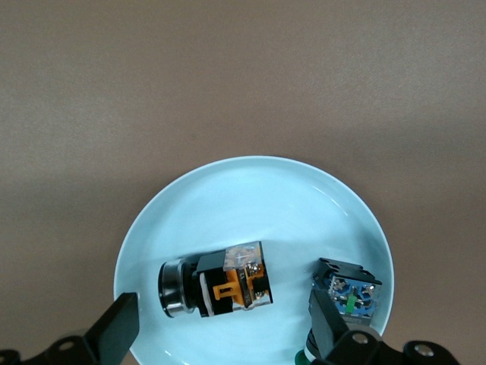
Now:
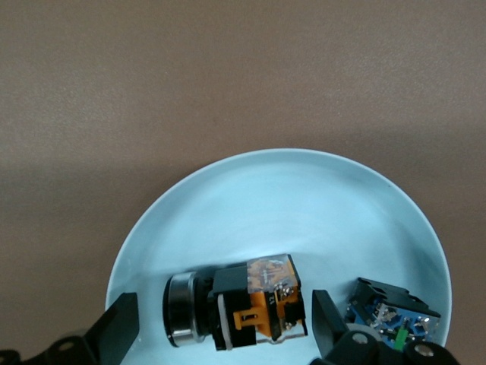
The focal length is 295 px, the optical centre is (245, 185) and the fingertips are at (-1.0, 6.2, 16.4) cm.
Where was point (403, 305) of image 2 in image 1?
[352, 276]
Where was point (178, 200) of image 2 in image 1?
[167, 201]
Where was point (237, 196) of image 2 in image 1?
[215, 196]
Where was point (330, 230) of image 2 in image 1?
[294, 220]
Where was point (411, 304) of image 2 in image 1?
[360, 276]
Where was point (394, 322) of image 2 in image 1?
[344, 290]
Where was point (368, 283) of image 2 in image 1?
[327, 261]
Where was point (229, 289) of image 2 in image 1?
[209, 268]
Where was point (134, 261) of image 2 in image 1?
[134, 253]
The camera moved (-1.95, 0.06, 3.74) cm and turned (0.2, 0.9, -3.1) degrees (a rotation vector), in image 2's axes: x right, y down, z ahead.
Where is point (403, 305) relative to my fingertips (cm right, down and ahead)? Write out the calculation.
In image 1: (352, 276)
Lens distortion: small
Without the rotation = (352, 276) rotated by (-0.2, -0.9, 3.1) degrees = (342, 282)
Parallax in x = 342 - 403 = -61 px
Pixels from centre = 342 - 245 = 97 px
Depth = (focal length · move right - pixels from centre · move ahead) / parallax = (295 · (-1.95) - 97 · 3.74) / (-61) = (-575.25 - 362.78) / (-61) = -938.03 / (-61) = 15.4 cm
Right of the camera ≈ 8.4 cm
Down from the camera ≈ 6.3 cm
Offset = (right, down, depth) - fingertips = (8.4, 6.3, 15.4) - (-1.0, 6.2, 16.4) = (9.4, 0.1, -1.0) cm
Between the fingers? no
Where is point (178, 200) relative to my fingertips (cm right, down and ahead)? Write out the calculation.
In image 1: (167, 201)
Lens distortion: small
Without the rotation = (167, 201) rotated by (-0.2, -0.9, 3.1) degrees = (161, 198)
Parallax in x = 161 - 178 = -17 px
Pixels from centre = 161 - 245 = -84 px
Depth = (focal length · move right - pixels from centre · move ahead) / parallax = (295 · (-1.95) - (-84) · 3.74) / (-17) = (-575.25 - (-314.16)) / (-17) = -261.09 / (-17) = 15.4 cm
Right of the camera = (x - centre x) · depth / focal length = (178 - 245) · 15.4 / 295 = -3.5 cm
Down from the camera = (y - centre y) · depth / focal length = (200 - 185) · 15.4 / 295 = 0.8 cm
Offset = (right, down, depth) - fingertips = (-3.5, 0.8, 15.4) - (-1.0, 6.2, 16.4) = (-2.5, -5.4, -1.0) cm
Between the fingers? no
